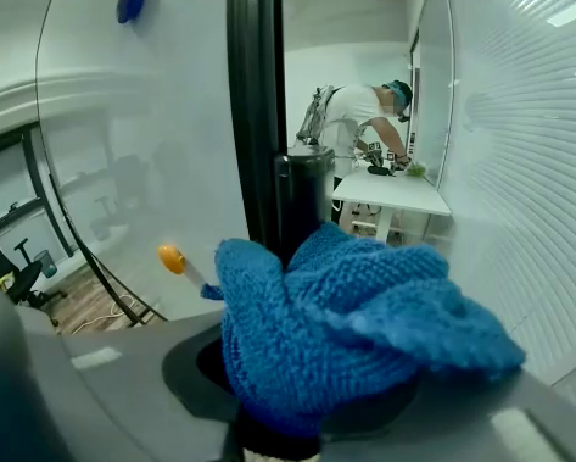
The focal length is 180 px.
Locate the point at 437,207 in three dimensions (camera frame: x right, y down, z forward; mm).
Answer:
(739, -100, 737)

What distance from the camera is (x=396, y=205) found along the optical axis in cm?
80.0

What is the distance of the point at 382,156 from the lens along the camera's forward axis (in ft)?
4.008

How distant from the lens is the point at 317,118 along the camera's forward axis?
107.3 centimetres

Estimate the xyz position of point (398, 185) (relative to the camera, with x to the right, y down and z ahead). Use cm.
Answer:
(69.1, -27.2, 100.3)

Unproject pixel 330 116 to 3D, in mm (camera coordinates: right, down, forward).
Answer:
(269, -733, 1021)

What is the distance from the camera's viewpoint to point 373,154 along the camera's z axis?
1.231 m

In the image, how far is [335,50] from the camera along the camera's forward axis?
1696 mm

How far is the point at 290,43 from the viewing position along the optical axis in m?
1.891

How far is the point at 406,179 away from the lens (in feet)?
3.638

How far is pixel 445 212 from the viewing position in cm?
69.7

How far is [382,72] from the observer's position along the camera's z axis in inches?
62.88
